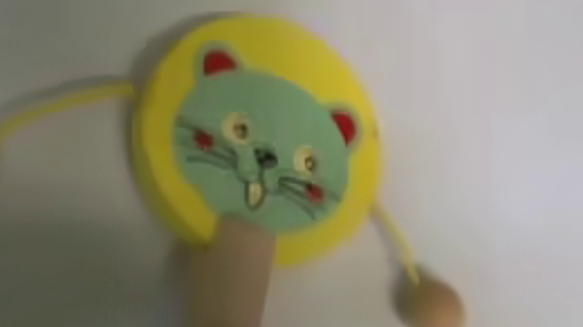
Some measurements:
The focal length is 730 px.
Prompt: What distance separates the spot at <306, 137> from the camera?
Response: Roughly 16.9 centimeters.

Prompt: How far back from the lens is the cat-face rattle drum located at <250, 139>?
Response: About 16.3 centimeters from the camera.

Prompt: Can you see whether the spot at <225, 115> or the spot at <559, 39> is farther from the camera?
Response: The spot at <559, 39> is the more distant one.

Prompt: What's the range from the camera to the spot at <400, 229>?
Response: 17.5 centimeters.

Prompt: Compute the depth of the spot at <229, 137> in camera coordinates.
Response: About 16.2 centimeters from the camera.

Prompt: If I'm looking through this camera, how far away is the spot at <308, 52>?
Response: Maybe 17.5 centimeters.

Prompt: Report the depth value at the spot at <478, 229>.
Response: The camera is 18.3 centimeters from the spot at <478, 229>.

